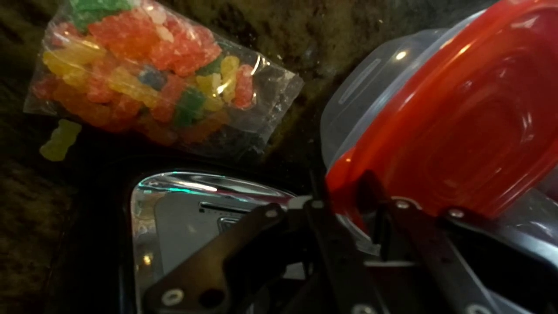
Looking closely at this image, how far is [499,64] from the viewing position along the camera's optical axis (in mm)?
162

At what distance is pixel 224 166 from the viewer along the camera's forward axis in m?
0.218

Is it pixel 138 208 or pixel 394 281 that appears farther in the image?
pixel 138 208

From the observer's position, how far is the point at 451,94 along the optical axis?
0.160 meters

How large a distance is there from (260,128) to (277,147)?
35 millimetres

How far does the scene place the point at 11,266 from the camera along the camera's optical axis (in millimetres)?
232

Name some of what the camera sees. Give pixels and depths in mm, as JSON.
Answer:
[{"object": "red lunchbox lid", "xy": [474, 131], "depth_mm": 187}]

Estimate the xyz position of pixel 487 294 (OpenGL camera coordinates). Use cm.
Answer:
(4.8, -3.2, -7.4)

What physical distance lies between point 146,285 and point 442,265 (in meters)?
0.113

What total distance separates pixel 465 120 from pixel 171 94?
16.9 centimetres

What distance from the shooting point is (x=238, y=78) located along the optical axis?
0.664 ft

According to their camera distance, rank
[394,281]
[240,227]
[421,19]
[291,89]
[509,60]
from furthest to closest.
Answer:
[421,19] > [291,89] > [509,60] > [240,227] > [394,281]

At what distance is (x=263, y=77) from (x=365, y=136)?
8.8 centimetres

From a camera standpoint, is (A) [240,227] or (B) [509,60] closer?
(A) [240,227]

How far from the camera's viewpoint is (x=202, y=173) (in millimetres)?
203

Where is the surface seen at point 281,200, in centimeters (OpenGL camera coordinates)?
(0.0, -3.0, -22.3)

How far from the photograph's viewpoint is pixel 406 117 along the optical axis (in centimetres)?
15.2

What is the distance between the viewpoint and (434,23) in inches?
9.64
